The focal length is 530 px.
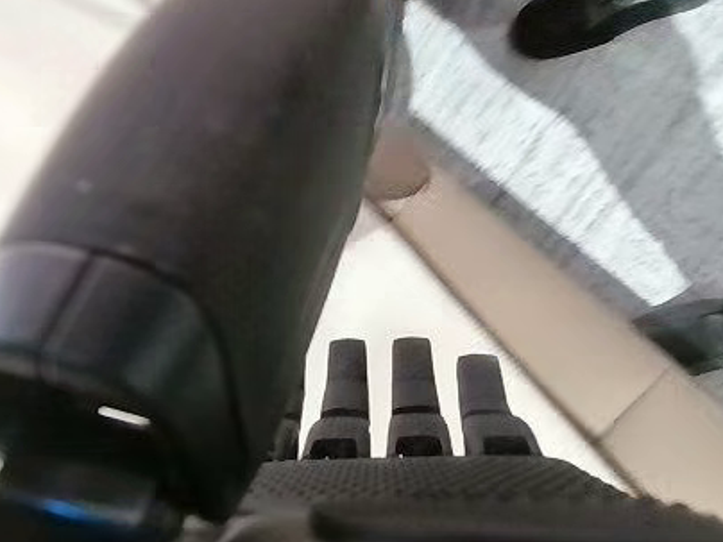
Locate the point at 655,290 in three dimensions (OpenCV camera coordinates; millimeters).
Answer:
(297, 21, 559)

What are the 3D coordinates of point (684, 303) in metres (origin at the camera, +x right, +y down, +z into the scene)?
(0.319, 0.033, 0.548)

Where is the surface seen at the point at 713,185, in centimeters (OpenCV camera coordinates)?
(33.8, -8.1, 54.6)

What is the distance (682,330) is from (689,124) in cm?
20.1

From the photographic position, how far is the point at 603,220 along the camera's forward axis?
580 millimetres

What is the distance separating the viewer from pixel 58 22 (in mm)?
491

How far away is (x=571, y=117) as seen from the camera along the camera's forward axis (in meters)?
0.597

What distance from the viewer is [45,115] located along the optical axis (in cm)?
42.2

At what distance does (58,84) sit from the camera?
44.6 cm

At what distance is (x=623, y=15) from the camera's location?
0.559m

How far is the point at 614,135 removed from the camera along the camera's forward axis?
58.0 cm

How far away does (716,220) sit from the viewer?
543 millimetres

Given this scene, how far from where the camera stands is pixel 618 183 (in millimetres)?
577
